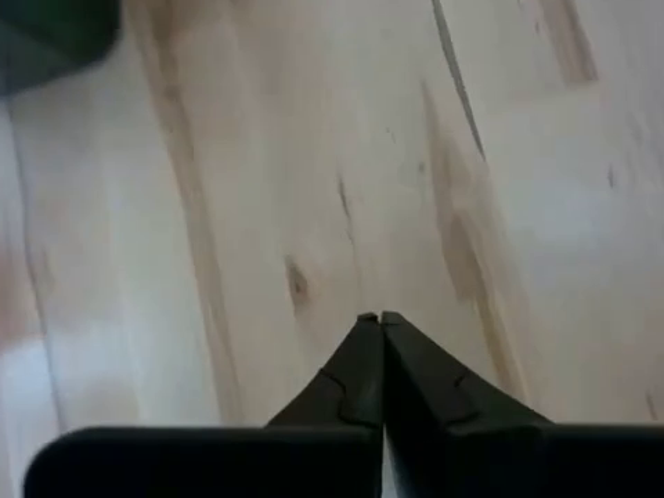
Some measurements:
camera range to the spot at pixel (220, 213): 20.0 cm
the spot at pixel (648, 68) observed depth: 14.9 cm
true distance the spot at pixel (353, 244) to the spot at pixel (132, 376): 12.4 cm
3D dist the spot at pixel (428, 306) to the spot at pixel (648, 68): 11.0 cm
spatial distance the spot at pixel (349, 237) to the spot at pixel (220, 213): 6.1 cm
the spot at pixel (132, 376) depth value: 21.0 cm
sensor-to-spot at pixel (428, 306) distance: 16.7 cm
